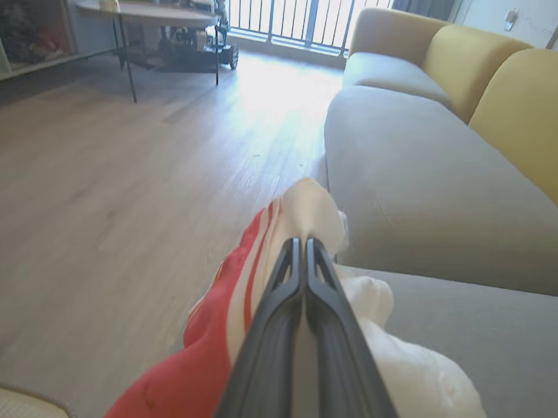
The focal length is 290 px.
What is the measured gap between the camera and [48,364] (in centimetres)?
61.2

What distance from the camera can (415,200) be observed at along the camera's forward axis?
0.63 m

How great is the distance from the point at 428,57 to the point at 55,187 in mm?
2519

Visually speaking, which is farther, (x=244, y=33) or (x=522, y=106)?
(x=244, y=33)

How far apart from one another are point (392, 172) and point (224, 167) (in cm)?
80.5

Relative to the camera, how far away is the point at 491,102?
1236mm

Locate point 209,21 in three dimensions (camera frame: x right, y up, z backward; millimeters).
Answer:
(-419, 1144, -1816)

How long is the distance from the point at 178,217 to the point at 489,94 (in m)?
1.46

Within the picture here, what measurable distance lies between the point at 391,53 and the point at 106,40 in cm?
216.0

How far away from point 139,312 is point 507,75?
1633 mm

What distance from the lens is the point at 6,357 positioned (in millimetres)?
614

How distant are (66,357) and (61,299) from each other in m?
0.17

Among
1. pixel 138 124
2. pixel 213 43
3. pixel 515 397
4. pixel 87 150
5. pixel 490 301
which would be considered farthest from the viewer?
pixel 213 43

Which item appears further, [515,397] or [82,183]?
[82,183]

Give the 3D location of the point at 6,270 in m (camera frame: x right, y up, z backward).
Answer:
(-0.730, -0.165, -0.788)

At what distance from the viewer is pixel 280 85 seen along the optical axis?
8.119 feet

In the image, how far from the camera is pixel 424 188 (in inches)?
26.10

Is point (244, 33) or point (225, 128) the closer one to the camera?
point (225, 128)

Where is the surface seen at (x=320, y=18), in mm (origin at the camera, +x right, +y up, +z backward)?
(475, 2160, -3277)

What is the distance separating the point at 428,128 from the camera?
1011 millimetres

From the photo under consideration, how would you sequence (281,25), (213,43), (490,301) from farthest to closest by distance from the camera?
(281,25), (213,43), (490,301)

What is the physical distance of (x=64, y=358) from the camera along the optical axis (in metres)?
0.63

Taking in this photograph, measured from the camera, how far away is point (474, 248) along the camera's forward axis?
0.56 m
